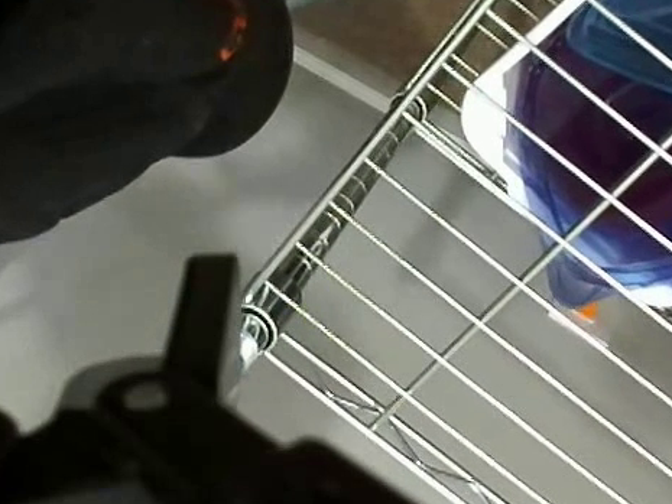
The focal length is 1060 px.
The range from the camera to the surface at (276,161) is 1.27 m.
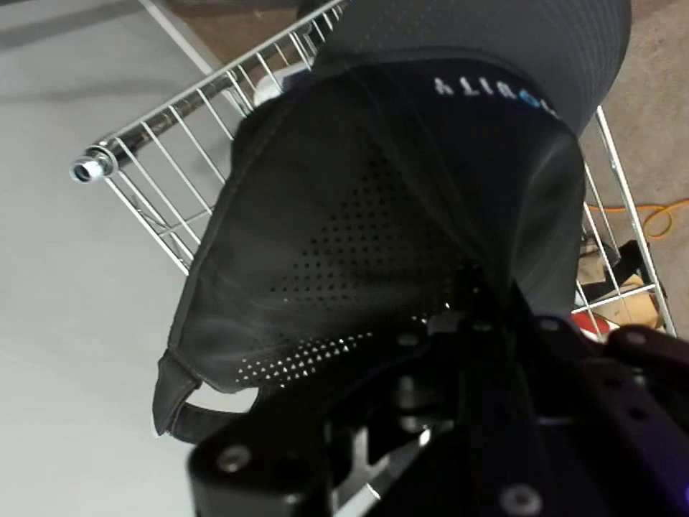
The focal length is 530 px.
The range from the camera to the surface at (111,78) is 1.08 m.
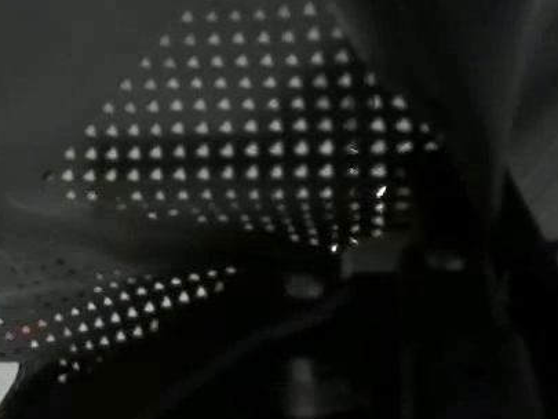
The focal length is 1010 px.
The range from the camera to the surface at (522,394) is 0.10 m.
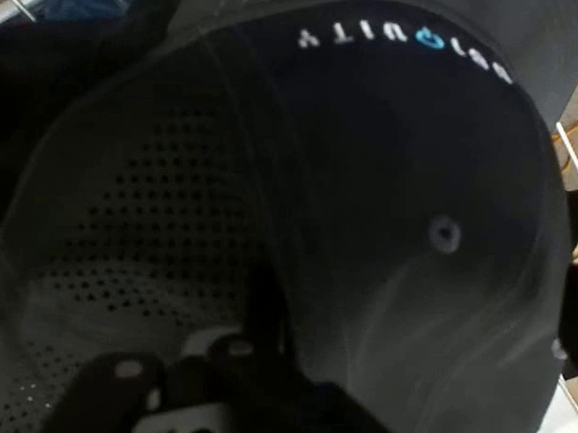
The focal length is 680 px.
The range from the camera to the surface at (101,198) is 0.17 m.
